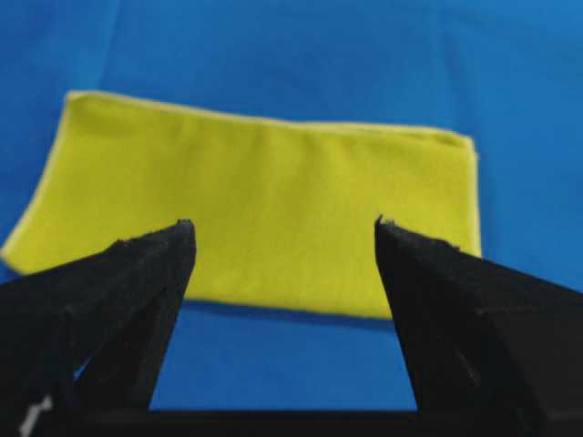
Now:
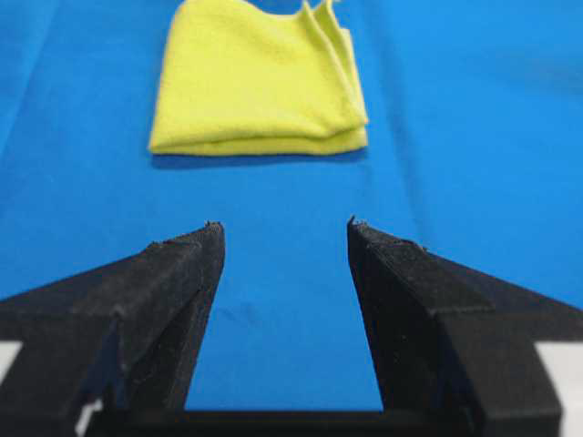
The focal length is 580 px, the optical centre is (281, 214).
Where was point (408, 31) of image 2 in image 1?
[513, 134]
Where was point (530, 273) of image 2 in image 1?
out of view
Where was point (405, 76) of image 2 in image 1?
[507, 202]
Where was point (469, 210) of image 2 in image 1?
out of view
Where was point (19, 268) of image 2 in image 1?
out of view
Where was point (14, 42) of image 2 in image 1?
[47, 129]
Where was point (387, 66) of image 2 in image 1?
[485, 185]
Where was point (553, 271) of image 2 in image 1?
out of view
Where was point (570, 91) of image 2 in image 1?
out of view
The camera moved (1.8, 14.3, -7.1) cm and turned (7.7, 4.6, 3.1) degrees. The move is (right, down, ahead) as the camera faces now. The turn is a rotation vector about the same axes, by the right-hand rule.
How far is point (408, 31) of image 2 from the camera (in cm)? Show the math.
Same point in image 1: (513, 134)
Lens distortion: small
With the camera's turn undone = (513, 134) rotated by (-7.7, -4.6, -3.1) degrees = (456, 203)
Parallax in y = 203 - 31 = 172 px
Pixels from centre = 203 - 214 = -11 px
Depth = (focal length * move down - pixels from centre * move ahead) / parallax = (580 * 14.3 - (-11) * (-7.1)) / 172 = (8294 - 78.1) / 172 = 8215.9 / 172 = 47.8 cm
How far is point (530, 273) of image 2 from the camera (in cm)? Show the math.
Same point in image 1: out of view, so can't triangulate
Depth ≈ 33.6 cm
